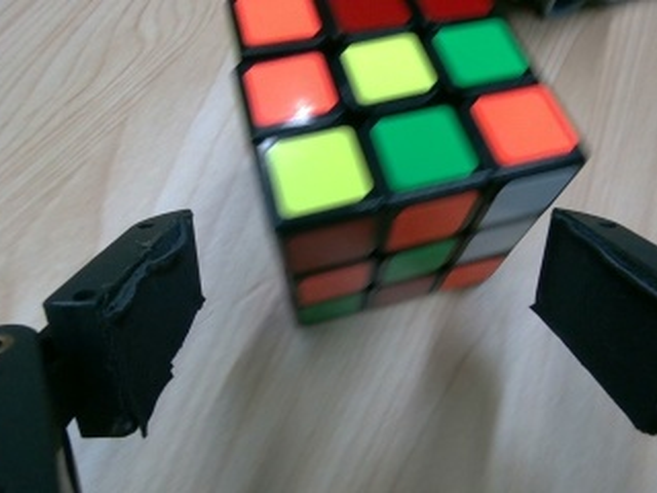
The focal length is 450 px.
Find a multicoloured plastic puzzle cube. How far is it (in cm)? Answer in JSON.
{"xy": [419, 153], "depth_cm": 7.7}
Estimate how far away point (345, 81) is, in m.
0.083
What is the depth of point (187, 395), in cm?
11.2
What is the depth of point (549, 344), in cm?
11.9
